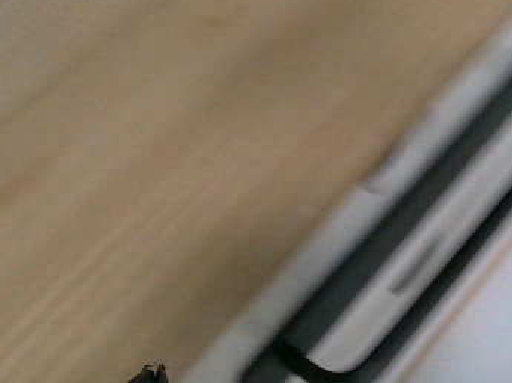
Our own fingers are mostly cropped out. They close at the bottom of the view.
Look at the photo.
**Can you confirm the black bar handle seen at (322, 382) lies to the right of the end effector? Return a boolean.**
false

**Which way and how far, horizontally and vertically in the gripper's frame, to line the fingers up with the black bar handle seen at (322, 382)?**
It's 1.6cm left and 7.0cm down in the gripper's frame.

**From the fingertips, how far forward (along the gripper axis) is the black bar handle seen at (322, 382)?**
I'd say 7.4cm.

